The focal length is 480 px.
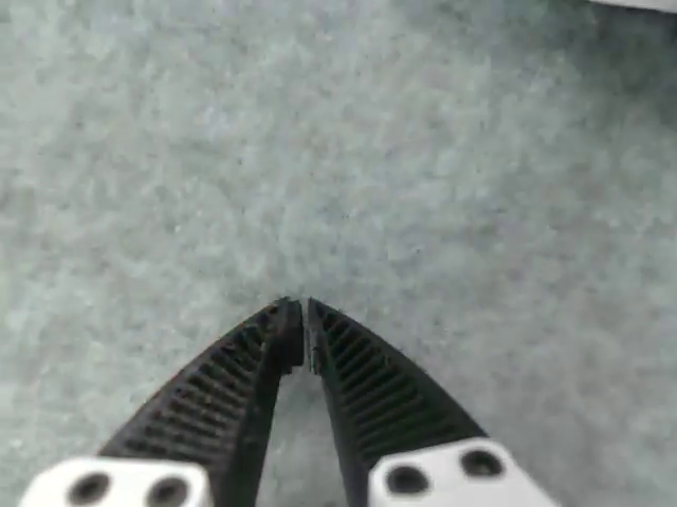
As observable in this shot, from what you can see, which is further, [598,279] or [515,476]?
[598,279]

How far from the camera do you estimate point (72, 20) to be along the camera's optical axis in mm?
110

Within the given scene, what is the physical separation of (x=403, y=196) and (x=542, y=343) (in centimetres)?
5.5

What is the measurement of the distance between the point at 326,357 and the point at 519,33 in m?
0.09

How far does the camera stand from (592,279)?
0.13 meters

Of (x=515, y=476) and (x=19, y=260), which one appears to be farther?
(x=19, y=260)

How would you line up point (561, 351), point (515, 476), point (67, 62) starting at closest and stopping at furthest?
point (515, 476), point (67, 62), point (561, 351)

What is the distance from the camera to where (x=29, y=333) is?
116mm

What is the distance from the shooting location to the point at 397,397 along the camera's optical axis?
3.68 inches

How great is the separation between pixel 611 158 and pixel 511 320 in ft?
0.16

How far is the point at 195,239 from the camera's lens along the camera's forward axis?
11.8cm

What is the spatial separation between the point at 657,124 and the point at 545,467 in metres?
0.10

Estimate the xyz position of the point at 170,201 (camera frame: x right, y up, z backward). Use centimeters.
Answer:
(-3.9, 1.2, -11.6)

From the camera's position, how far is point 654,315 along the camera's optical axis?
13.3 cm

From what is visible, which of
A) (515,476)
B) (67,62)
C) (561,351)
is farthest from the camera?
(561,351)

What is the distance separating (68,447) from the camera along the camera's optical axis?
4.72 inches

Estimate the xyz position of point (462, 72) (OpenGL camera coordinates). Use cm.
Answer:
(3.2, 4.4, -12.0)

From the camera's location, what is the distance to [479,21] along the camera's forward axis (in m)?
0.12

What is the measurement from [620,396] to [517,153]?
7.4cm

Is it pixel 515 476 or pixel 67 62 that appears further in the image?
pixel 67 62

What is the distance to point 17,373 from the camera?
117 millimetres

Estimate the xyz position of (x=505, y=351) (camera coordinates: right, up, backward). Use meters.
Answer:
(0.046, -0.027, -0.130)

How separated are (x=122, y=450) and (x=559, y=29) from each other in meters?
0.14
